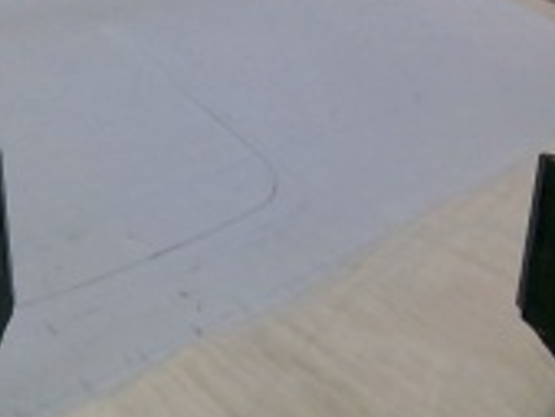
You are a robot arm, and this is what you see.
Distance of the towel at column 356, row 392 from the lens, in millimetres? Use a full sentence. The z-distance from the camera to the towel at column 356, row 392 is 182 mm.
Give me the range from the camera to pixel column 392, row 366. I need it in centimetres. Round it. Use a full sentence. Pixel column 392, row 366 is at a depth of 19 cm.
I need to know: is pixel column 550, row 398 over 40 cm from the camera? no
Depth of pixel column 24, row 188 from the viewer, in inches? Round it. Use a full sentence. The camera is separated from pixel column 24, row 188 by 10 in.
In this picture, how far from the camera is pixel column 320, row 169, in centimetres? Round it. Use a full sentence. The distance from the camera to pixel column 320, row 169 is 30 cm.
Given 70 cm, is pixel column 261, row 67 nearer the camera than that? yes
